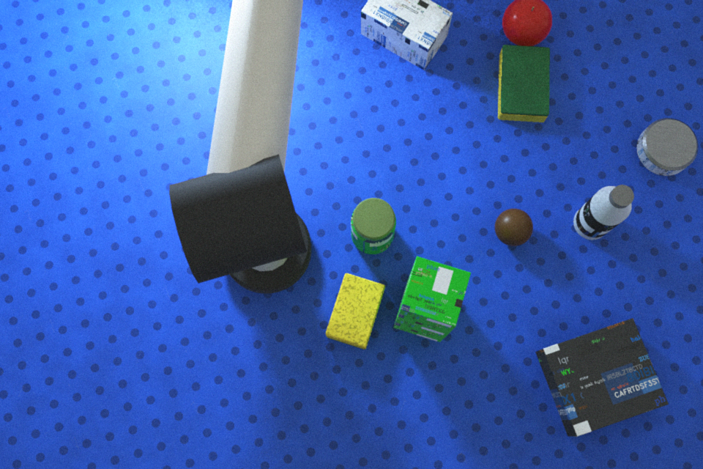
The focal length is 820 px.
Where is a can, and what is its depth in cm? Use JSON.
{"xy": [667, 146], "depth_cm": 124.3}
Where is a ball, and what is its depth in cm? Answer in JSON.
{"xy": [513, 227], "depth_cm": 119.4}
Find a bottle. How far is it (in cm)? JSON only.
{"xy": [603, 212], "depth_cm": 113.5}
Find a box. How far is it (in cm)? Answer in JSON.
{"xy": [406, 28], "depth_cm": 124.4}
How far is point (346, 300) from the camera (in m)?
1.186
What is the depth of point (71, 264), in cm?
124.0
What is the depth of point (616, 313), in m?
1.220
